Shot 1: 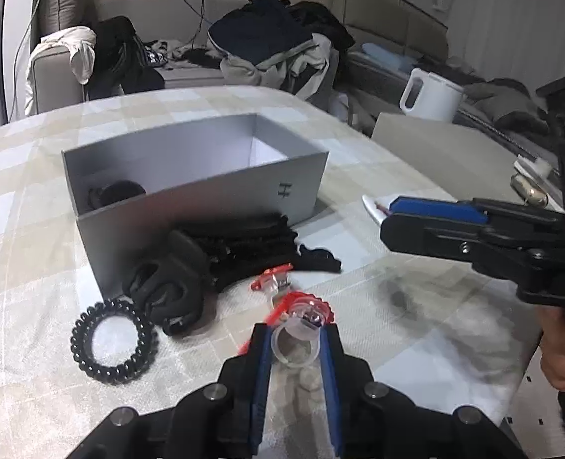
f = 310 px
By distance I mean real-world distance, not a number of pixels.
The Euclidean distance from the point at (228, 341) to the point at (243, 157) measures 18 cm.
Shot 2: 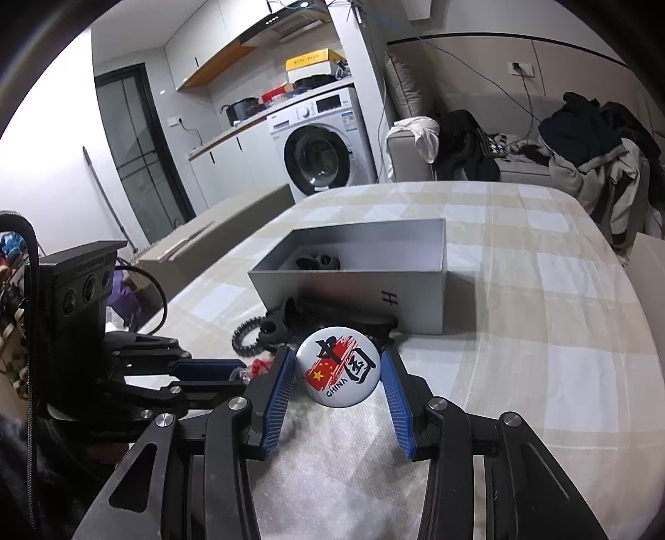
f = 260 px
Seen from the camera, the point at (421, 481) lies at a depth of 11 cm.
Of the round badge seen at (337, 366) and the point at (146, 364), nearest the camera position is the round badge seen at (337, 366).
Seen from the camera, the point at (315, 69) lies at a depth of 110 cm.
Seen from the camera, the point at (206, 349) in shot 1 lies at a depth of 16 cm.
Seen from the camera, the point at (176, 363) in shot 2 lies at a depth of 15 cm.
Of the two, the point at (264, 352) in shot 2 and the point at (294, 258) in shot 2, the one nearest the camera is the point at (264, 352) in shot 2.
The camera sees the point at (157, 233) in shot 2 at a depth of 187 cm.
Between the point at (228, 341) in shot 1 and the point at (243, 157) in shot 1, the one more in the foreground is the point at (228, 341) in shot 1.
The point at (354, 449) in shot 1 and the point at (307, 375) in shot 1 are 10 cm apart.
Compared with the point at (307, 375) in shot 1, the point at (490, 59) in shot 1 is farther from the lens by 207 cm.
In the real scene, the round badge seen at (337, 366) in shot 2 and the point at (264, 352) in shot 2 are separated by 14 cm, point to point.
